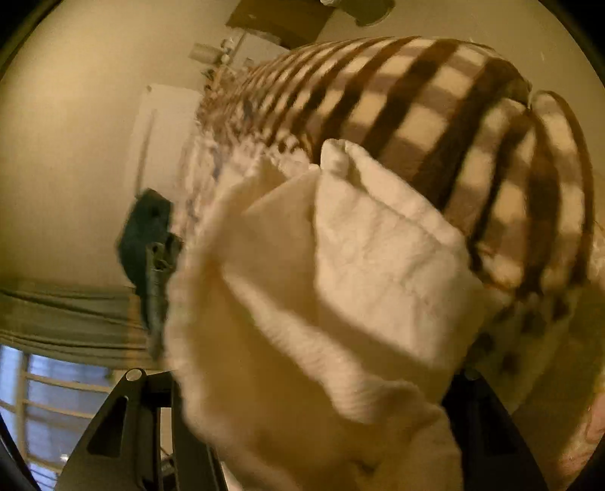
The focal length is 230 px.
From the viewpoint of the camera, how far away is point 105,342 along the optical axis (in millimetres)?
1444

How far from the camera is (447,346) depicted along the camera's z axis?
2.41 inches

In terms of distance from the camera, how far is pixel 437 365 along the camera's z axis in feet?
0.200
